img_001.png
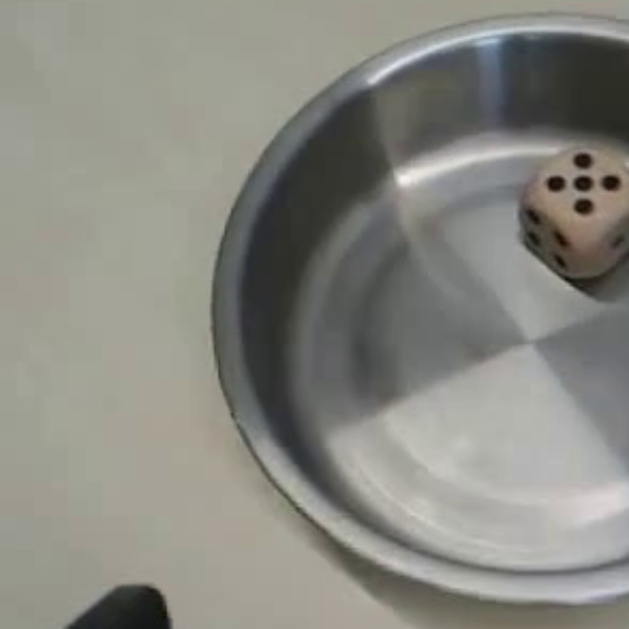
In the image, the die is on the right.
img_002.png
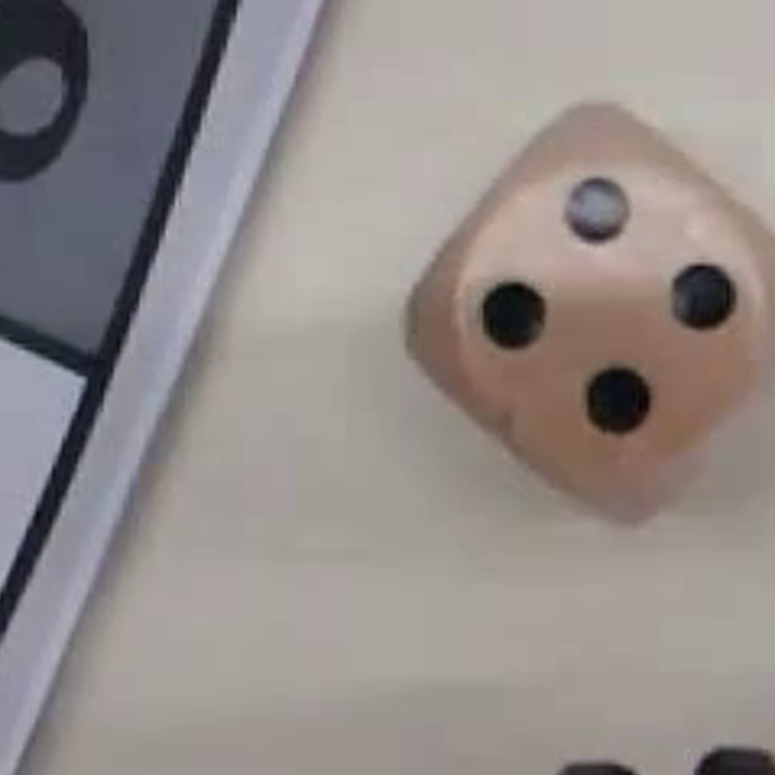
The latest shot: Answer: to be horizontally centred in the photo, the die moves left.
